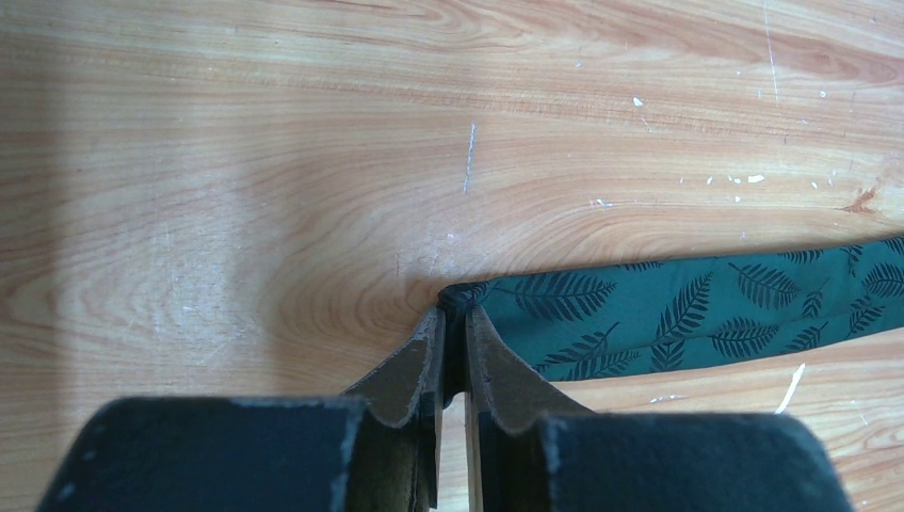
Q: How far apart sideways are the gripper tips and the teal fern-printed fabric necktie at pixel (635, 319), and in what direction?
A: 69 mm to the right
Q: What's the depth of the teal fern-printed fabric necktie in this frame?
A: Roughly 178 mm
